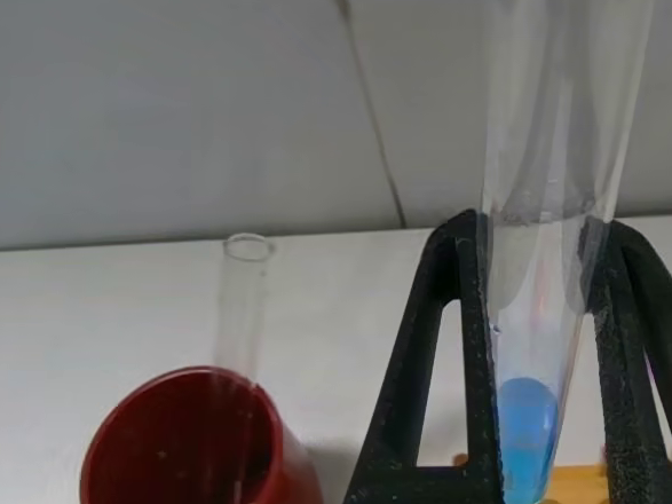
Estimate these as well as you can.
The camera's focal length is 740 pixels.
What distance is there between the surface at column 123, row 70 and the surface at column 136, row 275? around 5.9 inches
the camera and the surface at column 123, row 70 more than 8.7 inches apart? yes
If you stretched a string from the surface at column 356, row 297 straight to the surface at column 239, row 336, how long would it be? around 2.8 inches
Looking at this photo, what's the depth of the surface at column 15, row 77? around 16.1 inches
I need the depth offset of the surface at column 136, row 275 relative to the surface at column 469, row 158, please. around 3.3 inches
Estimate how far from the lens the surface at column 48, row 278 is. around 20.4 inches
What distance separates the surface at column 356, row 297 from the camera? around 17.7 inches
